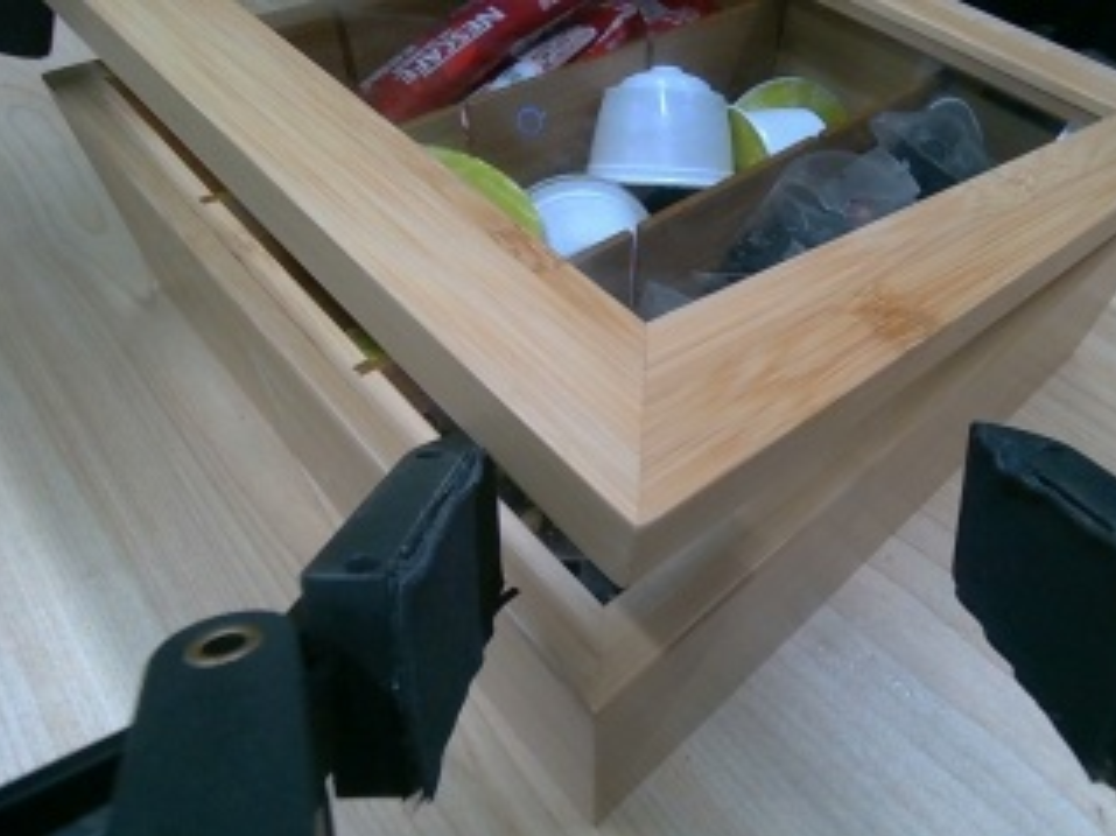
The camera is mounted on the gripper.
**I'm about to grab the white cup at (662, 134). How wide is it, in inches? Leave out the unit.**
1.5

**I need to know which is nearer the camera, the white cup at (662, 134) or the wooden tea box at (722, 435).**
wooden tea box

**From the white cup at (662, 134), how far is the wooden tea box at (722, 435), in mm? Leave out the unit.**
158

